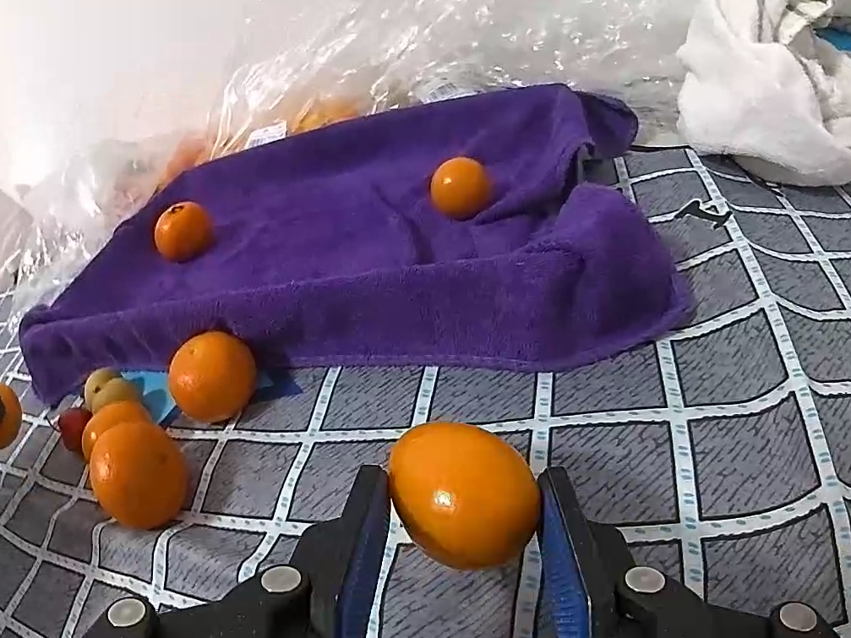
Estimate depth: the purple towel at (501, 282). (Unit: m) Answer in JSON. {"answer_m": 0.171}
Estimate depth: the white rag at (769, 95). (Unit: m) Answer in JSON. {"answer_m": 0.200}
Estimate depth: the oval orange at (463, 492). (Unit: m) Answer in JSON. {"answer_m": 0.102}
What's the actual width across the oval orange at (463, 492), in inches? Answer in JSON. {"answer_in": 1.3}
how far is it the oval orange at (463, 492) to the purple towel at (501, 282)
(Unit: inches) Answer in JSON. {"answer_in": 3.4}
